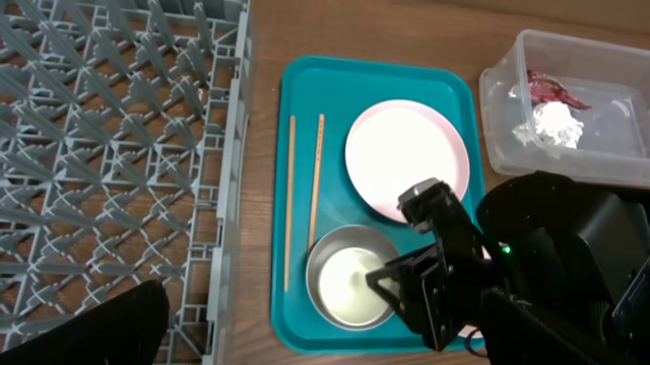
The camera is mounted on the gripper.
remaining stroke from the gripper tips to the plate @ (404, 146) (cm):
39.4
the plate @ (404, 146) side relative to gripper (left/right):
right
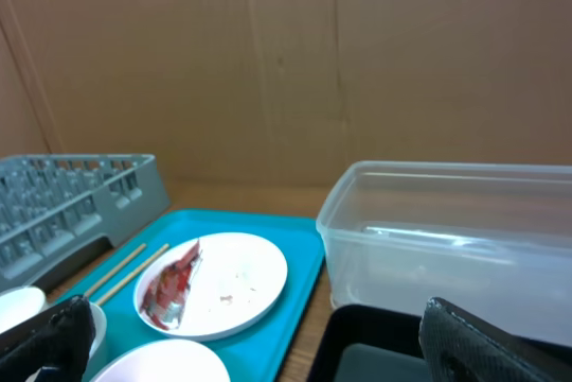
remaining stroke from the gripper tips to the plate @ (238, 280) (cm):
27.1
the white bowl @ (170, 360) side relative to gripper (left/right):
left
